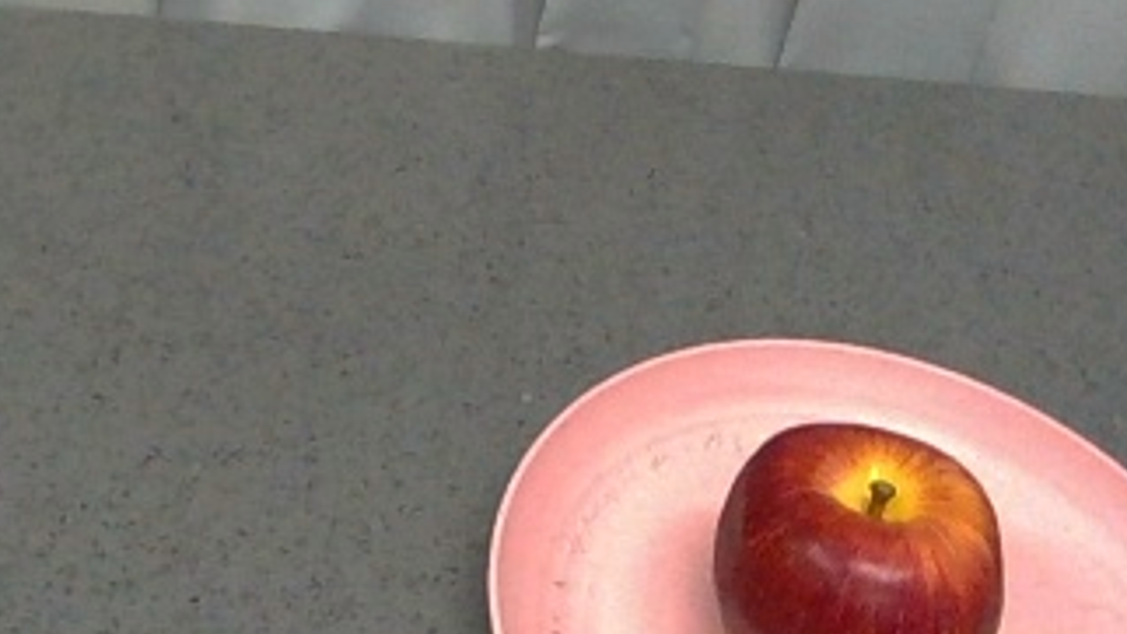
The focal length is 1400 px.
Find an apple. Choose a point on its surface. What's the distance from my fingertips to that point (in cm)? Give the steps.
Where the fingertips would meet: pixel (562, 409), depth ≈ 10.2 cm
Apple: pixel (855, 551), depth ≈ 36.0 cm
Ahead = object depth - fingertip depth = 36.0 - 10.2 = 25.8 cm
Right of the fingertips ≈ 10.2 cm
Down from the fingertips ≈ 8.4 cm
Total distance = √(ahead² + right² + down²) = √(25.8² + 10.2² + 8.4²) = 29.0 cm
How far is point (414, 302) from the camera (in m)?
0.55
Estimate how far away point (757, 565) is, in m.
0.37
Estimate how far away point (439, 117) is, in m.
0.67
